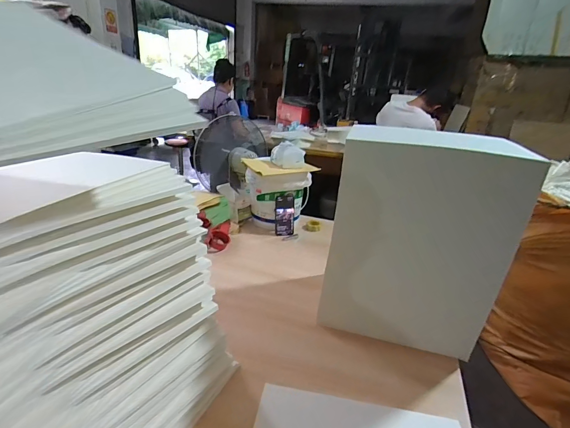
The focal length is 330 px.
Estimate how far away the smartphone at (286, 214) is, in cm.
129.0
